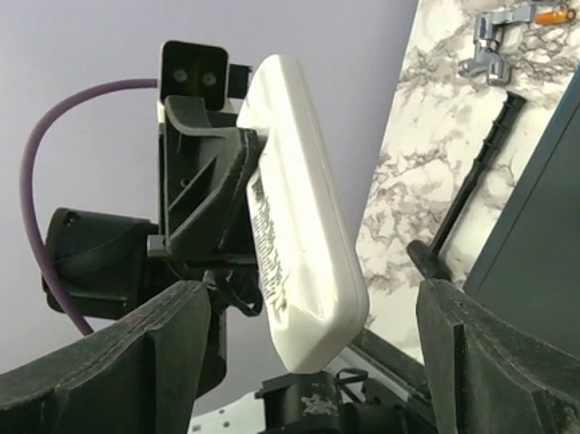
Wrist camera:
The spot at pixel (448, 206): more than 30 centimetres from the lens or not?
Yes
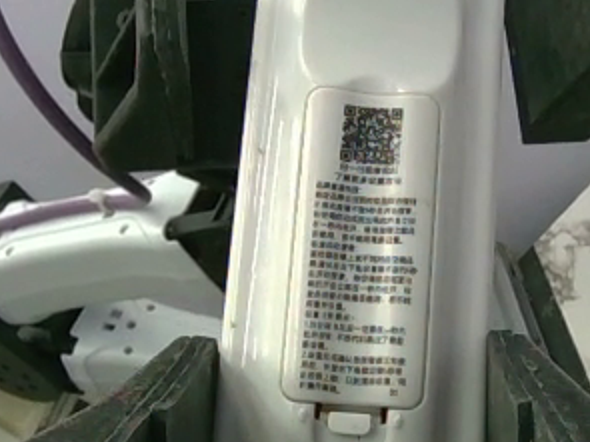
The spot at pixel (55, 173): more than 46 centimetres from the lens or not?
Yes
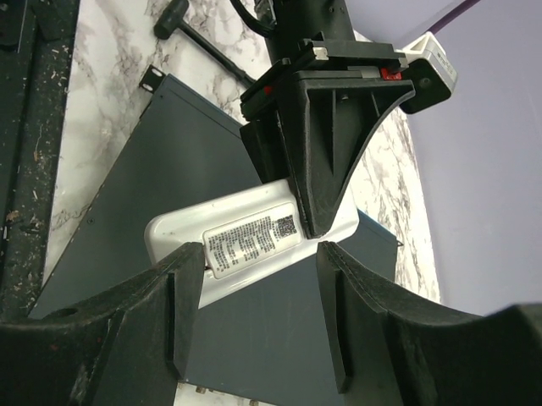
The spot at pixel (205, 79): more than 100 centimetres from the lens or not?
No
